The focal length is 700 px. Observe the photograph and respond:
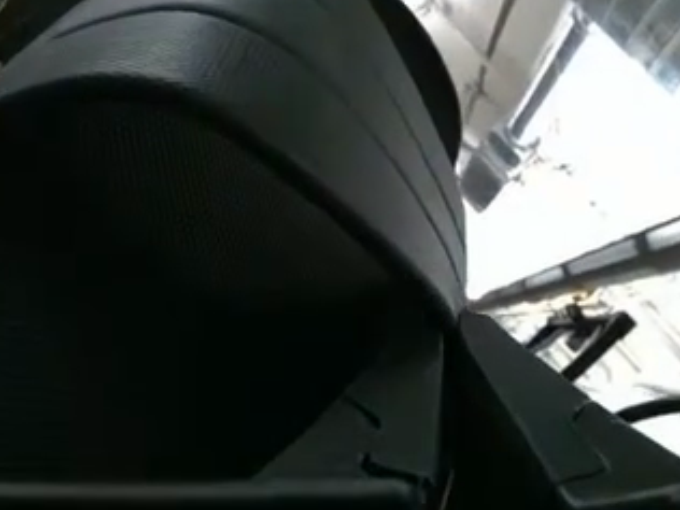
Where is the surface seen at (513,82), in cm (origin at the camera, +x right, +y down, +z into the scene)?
(110.1, -109.0, 430.4)

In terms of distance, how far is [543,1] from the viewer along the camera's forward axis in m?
3.447

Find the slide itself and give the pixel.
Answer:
(194, 220)

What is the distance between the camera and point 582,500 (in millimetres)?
54

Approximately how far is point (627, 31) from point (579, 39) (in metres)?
0.900

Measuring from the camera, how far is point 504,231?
5.173m

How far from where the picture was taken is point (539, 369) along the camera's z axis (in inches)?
3.21

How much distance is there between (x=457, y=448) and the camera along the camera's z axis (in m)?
0.091

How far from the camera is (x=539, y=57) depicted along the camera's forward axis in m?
3.860

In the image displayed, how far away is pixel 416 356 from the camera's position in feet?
0.285

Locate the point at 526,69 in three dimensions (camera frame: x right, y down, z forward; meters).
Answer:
(1.122, -1.112, 4.074)

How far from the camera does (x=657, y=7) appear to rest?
87.72 inches
